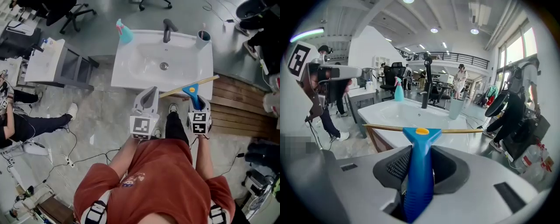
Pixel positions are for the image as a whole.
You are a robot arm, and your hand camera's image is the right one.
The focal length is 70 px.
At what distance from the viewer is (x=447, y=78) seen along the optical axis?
1.85 meters

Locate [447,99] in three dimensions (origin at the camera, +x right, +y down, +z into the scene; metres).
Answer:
(0.550, -0.306, 1.362)

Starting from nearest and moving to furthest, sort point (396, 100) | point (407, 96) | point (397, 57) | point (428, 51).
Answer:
point (396, 100)
point (407, 96)
point (397, 57)
point (428, 51)

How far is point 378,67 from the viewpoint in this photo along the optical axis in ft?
9.26

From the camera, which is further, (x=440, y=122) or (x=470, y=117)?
(x=470, y=117)

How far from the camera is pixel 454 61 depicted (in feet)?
14.12

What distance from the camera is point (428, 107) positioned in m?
0.51

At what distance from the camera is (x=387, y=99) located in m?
1.93

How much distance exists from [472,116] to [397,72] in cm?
268.1

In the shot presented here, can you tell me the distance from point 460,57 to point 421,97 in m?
5.05

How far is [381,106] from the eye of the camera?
431mm

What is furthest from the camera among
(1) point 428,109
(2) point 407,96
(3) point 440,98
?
(2) point 407,96

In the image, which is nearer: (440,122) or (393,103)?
(440,122)

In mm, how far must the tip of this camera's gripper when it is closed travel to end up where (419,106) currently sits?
419

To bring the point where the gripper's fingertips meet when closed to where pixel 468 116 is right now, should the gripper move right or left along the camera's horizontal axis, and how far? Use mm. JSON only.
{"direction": "right", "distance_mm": 1422}

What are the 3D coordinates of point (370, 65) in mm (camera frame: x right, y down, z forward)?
(-2734, -2522, 2536)

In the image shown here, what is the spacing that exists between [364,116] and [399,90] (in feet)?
1.14

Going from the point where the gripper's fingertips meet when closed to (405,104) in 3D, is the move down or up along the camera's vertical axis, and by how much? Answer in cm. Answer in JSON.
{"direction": "up", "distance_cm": 12.0}

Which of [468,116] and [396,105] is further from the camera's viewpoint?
[468,116]

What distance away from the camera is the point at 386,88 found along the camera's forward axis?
1451 mm

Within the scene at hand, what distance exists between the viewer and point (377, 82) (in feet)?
9.48

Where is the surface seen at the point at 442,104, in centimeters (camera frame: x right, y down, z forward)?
(70.2, -29.7, 213.7)

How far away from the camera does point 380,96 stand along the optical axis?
238.7cm

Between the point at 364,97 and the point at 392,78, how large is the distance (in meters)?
1.30

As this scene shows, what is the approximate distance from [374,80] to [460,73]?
3.44 metres

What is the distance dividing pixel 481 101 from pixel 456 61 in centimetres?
378.8

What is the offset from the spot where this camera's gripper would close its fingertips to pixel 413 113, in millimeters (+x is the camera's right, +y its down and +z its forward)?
(-54, -48, 357)
